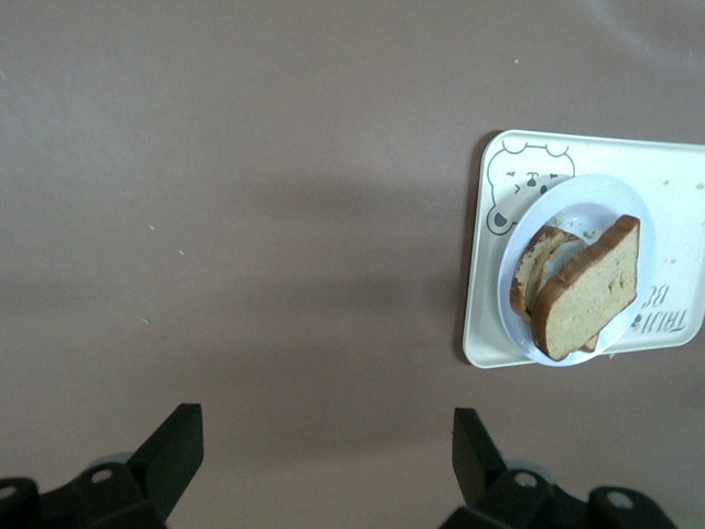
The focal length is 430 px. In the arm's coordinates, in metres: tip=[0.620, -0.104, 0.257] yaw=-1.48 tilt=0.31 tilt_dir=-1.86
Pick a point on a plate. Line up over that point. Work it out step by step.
Plate: at (584, 204)
Spot straight below the gripper: (266, 283)
Offset right in the picture ≈ 0.352 m
Offset up in the picture ≈ 0.063 m
Picture right, in the arm's axes = (cos(yaw), sin(yaw)) = (cos(-1.48), sin(-1.48)) = (0.091, -0.996)
Picture up, in the arm's axes = (-sin(yaw), cos(yaw)) = (0.996, 0.091)
Move = offset right * picture right + offset up * picture up = 0.352 * (0.091, -0.996) + 0.063 * (0.996, 0.091) = (0.095, -0.345) m
New position = tip + move = (0.620, -0.104) + (0.095, -0.345) = (0.715, -0.449) m
Distance to move = sqrt(0.095^2 + (-0.345)^2) = 0.358 m
Already lined up (within 0.02 m)? 0.358 >= 0.02, so no
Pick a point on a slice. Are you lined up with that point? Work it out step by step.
Slice: at (593, 287)
Spot straight below the gripper: (266, 283)
Offset right in the picture ≈ 0.309 m
Offset up in the picture ≈ -0.013 m
Picture right, in the arm's axes = (cos(yaw), sin(yaw)) = (cos(-1.48), sin(-1.48)) = (0.091, -0.996)
Picture up, in the arm's axes = (-sin(yaw), cos(yaw)) = (0.996, 0.091)
Move = offset right * picture right + offset up * picture up = 0.309 * (0.091, -0.996) + (-0.013) * (0.996, 0.091) = (0.015, -0.309) m
New position = tip + move = (0.620, -0.104) + (0.015, -0.309) = (0.635, -0.413) m
Distance to move = sqrt(0.015^2 + (-0.309)^2) = 0.309 m
Lined up (within 0.02 m)? 0.309 >= 0.02, so no
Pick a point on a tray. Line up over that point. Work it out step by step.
Tray: at (524, 162)
Spot straight below the gripper: (266, 283)
Offset right in the picture ≈ 0.282 m
Offset up in the picture ≈ 0.111 m
Picture right, in the arm's axes = (cos(yaw), sin(yaw)) = (cos(-1.48), sin(-1.48)) = (0.091, -0.996)
Picture up, in the arm's axes = (-sin(yaw), cos(yaw)) = (0.996, 0.091)
Move = offset right * picture right + offset up * picture up = 0.282 * (0.091, -0.996) + 0.111 * (0.996, 0.091) = (0.136, -0.271) m
New position = tip + move = (0.620, -0.104) + (0.136, -0.271) = (0.756, -0.375) m
Distance to move = sqrt(0.136^2 + (-0.271)^2) = 0.303 m
Already lined up (within 0.02 m)? 0.303 >= 0.02, so no
